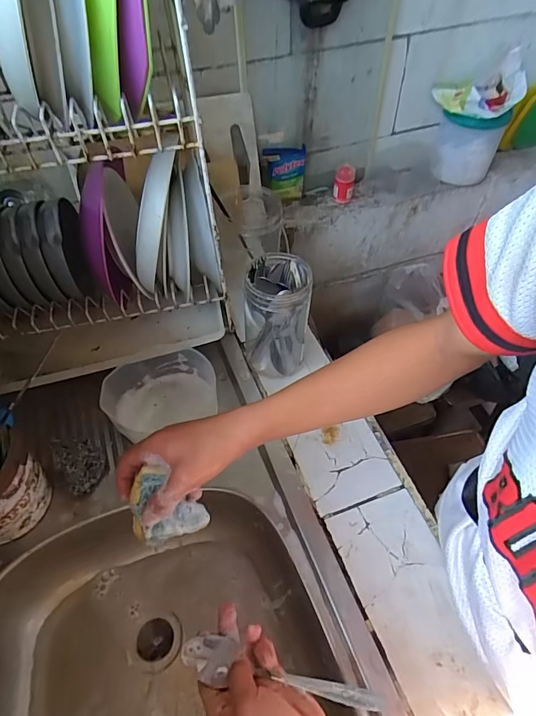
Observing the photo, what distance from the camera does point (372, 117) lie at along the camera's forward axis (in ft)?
3.114

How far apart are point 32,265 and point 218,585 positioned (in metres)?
0.491

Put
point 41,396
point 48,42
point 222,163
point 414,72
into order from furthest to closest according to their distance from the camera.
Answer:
1. point 414,72
2. point 222,163
3. point 41,396
4. point 48,42

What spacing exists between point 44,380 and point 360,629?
527 millimetres

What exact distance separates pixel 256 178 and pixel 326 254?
9.96 inches

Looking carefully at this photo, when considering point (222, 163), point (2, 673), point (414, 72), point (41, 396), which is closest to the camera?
point (2, 673)

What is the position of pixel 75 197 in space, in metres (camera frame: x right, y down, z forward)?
(-0.377, -0.313, 0.837)

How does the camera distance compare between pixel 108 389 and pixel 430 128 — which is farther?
pixel 430 128

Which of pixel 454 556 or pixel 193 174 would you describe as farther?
pixel 193 174

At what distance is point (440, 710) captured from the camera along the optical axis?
1.378 feet

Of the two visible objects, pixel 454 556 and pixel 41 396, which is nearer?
pixel 454 556

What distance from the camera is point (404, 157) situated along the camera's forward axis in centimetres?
100.2

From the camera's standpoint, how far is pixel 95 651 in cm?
54.3

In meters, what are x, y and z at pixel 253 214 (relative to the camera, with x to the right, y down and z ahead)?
(-0.025, -0.256, 0.764)

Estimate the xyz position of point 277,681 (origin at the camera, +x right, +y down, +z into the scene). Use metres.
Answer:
(0.008, 0.282, 0.373)

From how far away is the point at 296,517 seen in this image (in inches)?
20.95

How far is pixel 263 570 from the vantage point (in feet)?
1.897

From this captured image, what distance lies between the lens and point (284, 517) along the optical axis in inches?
21.11

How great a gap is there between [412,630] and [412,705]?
0.064m

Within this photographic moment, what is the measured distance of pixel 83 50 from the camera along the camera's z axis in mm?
399

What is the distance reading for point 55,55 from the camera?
0.408 metres

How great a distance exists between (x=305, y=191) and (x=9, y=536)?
879 mm

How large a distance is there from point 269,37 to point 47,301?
1.910 ft
